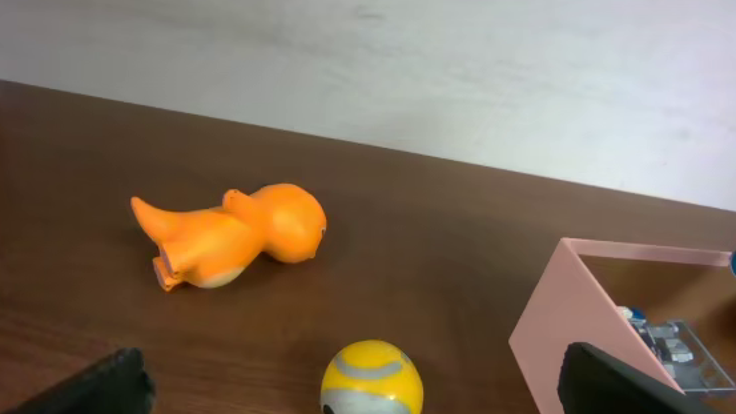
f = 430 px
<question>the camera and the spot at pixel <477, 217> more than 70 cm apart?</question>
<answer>No</answer>
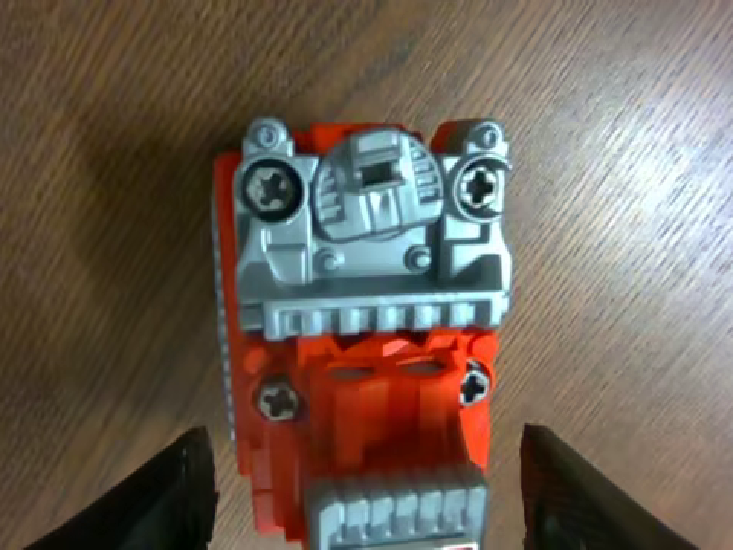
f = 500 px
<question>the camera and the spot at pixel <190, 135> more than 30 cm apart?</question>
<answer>No</answer>
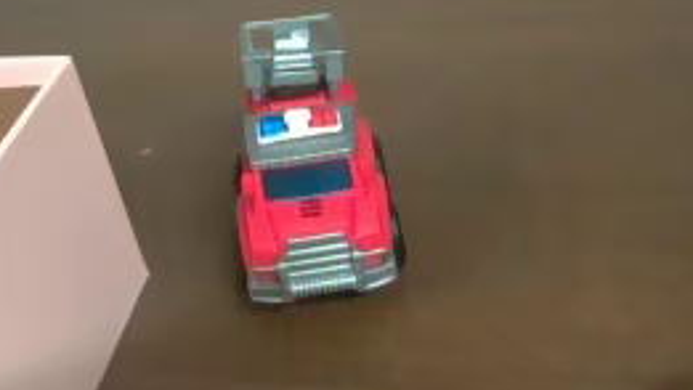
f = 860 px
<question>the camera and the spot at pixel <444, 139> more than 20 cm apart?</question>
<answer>Yes</answer>
